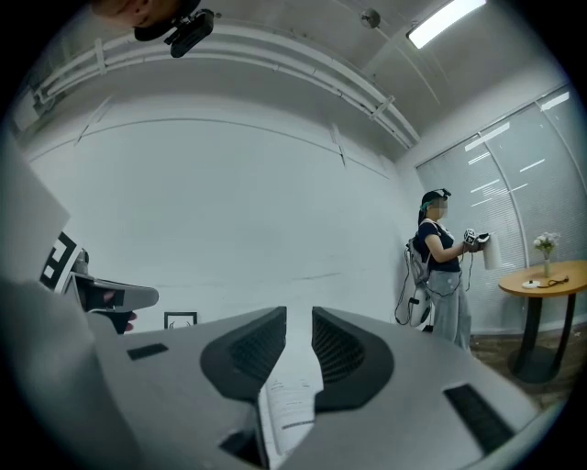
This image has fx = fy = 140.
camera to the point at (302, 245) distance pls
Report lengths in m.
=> 0.790 m
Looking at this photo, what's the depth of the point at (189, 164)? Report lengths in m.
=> 0.623 m
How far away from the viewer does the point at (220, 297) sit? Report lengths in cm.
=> 55.7 cm
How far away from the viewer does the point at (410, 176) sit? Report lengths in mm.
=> 1665 mm
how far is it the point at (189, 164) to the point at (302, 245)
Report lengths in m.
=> 0.810 m
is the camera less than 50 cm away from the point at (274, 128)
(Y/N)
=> N
